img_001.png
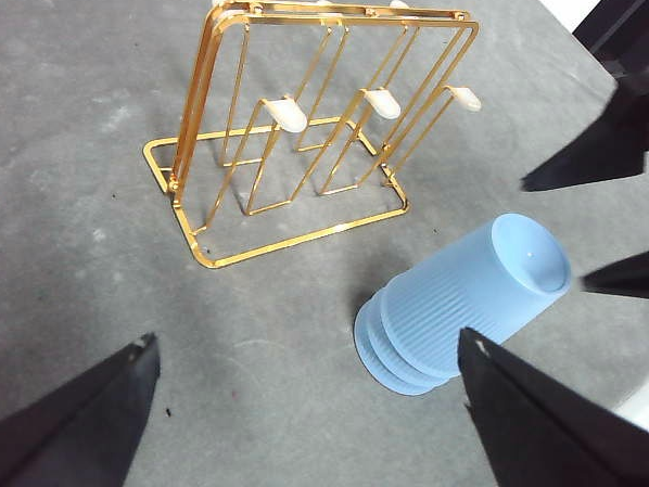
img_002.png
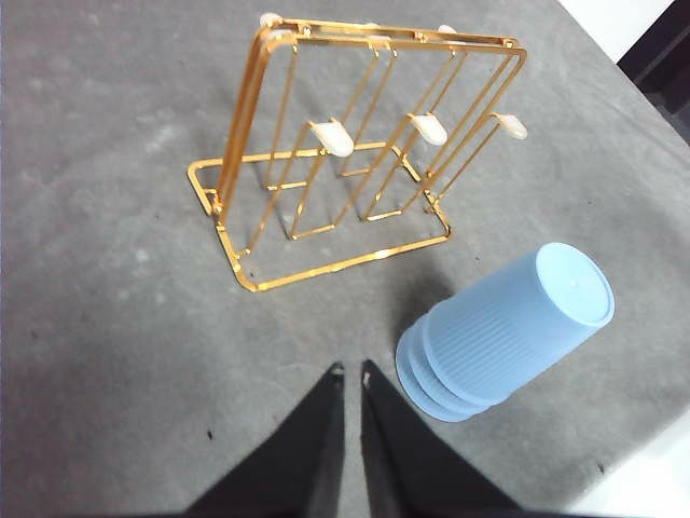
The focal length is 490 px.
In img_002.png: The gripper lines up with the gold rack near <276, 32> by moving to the left.
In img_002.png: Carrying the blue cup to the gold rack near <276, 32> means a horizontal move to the left in the frame.
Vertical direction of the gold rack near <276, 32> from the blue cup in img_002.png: up
